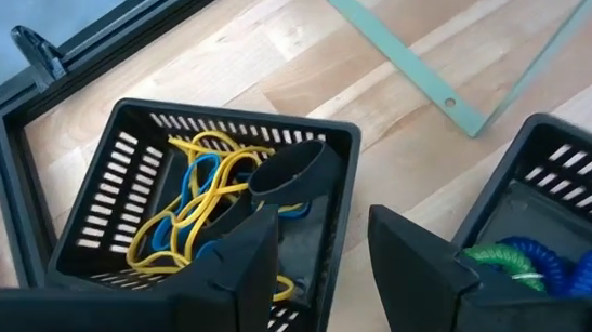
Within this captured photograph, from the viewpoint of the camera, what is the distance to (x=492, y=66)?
0.236 metres

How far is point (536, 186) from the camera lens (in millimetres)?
199

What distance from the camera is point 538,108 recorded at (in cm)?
22.1

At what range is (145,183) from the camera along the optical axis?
0.785 ft

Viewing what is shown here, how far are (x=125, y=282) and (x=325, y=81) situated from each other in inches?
7.20

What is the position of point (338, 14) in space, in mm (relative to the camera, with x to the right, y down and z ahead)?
(33, -119, 274)

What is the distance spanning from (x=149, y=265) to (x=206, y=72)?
0.152m

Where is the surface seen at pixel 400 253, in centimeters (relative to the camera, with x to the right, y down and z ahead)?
(2.4, 2.0, 8.2)

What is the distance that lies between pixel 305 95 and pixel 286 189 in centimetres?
9.8

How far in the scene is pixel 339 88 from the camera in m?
0.253

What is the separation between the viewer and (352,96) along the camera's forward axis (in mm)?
249

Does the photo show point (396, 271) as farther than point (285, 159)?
No

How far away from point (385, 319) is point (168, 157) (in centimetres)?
17.9

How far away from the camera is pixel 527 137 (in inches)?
6.43

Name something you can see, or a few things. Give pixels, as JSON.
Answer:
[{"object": "black mesh tray", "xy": [135, 178]}]

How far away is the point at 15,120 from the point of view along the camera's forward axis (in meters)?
0.288

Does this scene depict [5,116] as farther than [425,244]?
Yes

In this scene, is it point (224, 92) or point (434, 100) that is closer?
point (434, 100)
